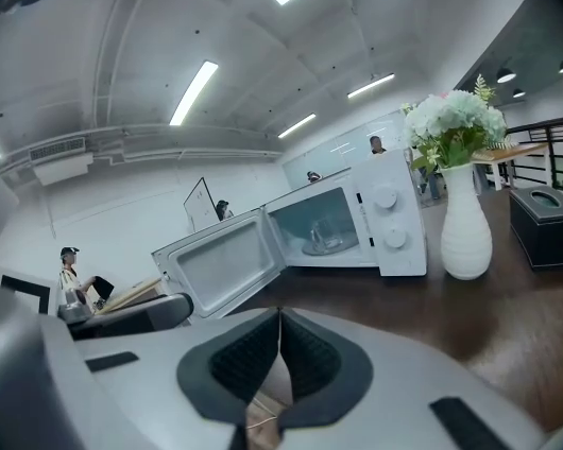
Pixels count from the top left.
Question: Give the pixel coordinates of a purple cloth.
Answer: not in view

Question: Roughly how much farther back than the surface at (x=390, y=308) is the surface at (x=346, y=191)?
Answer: about 10.2 centimeters

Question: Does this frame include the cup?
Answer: yes

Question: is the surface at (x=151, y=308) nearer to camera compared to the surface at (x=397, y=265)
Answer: yes

